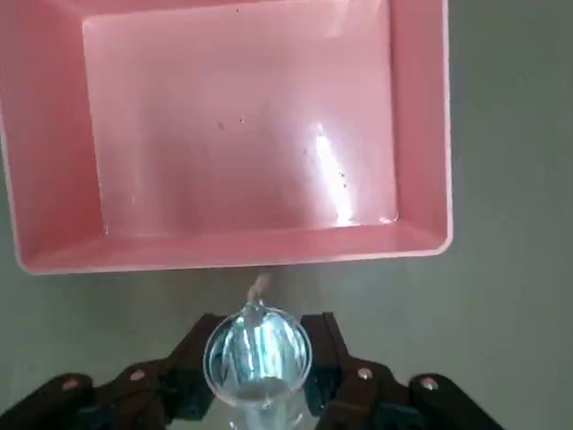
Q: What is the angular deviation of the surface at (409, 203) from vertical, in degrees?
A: 2
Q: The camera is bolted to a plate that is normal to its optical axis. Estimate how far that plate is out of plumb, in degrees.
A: 84
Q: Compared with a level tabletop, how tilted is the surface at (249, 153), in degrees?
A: 0
